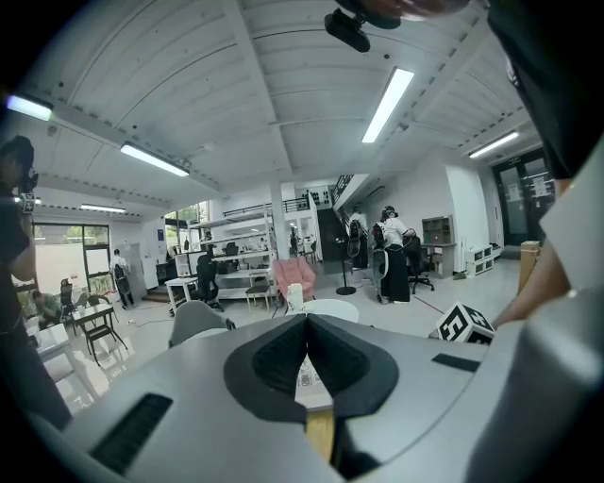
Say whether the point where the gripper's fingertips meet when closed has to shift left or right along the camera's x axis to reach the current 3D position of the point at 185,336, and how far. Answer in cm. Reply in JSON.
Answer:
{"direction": "left", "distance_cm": 93.7}

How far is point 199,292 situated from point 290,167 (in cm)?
298.5

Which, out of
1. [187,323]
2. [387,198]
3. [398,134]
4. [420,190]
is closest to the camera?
[187,323]

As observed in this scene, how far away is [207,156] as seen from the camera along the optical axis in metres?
2.03

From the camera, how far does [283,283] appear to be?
8.059ft

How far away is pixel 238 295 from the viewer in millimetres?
2867

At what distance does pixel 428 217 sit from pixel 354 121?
2.86m

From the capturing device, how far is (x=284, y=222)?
320.3 cm

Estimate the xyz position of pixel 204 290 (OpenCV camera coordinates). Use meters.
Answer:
(-1.784, 0.837, 2.178)

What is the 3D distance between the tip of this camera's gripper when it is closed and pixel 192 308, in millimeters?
1333

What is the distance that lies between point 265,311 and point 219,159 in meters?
2.96

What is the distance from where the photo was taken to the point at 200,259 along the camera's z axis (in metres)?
2.19

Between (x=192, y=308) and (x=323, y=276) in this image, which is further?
(x=323, y=276)

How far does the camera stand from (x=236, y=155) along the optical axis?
7.347 feet

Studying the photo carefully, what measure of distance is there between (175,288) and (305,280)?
299.5 centimetres

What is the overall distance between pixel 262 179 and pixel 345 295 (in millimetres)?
3167

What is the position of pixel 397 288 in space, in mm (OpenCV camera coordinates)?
(1496, 725, 2007)

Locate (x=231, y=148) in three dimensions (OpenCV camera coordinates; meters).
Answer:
(-1.248, -1.626, 2.034)

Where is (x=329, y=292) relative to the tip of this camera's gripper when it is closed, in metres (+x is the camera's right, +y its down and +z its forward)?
(0.530, 1.010, 2.823)

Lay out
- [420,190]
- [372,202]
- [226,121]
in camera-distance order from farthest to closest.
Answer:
[372,202], [420,190], [226,121]

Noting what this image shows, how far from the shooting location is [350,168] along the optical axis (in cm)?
309.8

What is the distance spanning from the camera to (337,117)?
164.8 centimetres

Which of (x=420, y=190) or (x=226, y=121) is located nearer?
(x=226, y=121)

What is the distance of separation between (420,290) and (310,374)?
2.82 metres

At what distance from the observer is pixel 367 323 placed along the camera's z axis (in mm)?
1702

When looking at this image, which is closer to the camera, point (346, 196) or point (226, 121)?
point (226, 121)

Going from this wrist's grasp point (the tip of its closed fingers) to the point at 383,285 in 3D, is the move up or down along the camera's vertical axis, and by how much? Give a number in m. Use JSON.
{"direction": "down", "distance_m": 0.655}
